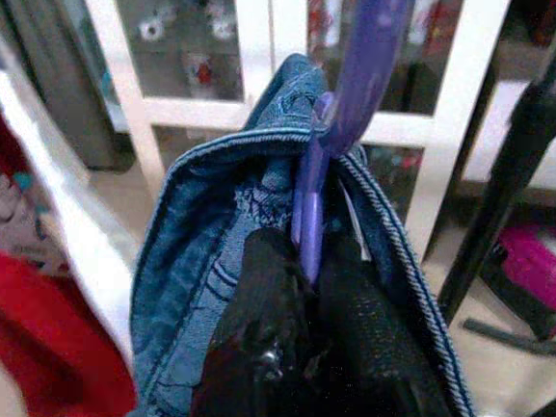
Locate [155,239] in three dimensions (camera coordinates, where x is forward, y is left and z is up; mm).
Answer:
(124, 39, -10)

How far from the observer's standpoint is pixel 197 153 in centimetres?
10.4

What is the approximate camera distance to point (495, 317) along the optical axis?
0.968 metres

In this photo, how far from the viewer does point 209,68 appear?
918mm

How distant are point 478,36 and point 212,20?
533 millimetres

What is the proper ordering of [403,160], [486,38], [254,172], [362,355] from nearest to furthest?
1. [362,355]
2. [254,172]
3. [486,38]
4. [403,160]

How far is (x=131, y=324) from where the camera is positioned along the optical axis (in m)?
0.137

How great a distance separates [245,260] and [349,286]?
0.022 metres

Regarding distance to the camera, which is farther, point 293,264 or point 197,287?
point 197,287

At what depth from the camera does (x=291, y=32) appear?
702 mm

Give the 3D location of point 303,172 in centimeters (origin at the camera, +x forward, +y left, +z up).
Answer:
(9.1, -0.6, 0.8)

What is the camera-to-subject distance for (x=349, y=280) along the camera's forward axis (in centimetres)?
7.4

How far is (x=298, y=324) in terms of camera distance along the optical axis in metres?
0.063

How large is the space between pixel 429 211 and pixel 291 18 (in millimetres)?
511

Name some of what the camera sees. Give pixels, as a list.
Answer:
- purple hanger (349,95)

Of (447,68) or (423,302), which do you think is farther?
(447,68)

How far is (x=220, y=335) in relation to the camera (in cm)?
6.3

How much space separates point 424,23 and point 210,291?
708mm
